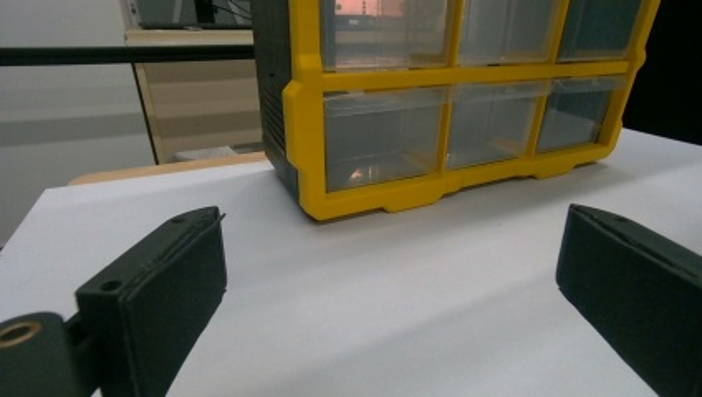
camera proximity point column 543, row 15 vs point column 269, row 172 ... Point column 543, row 15.
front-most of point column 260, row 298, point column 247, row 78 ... Point column 260, row 298.
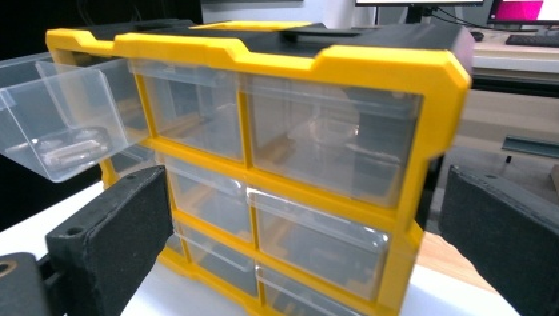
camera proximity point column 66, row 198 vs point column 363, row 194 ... Point column 363, row 194.
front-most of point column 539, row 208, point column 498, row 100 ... Point column 539, row 208.
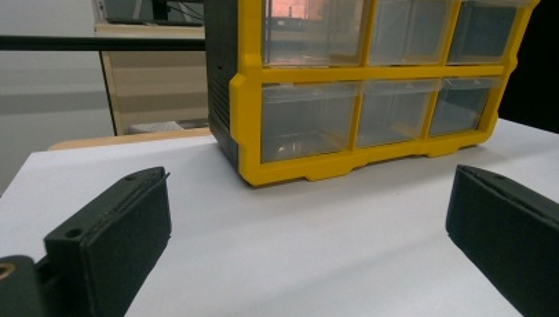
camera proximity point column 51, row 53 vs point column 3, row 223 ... Point column 3, row 223.
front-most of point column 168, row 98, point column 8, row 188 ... Point column 8, row 188.
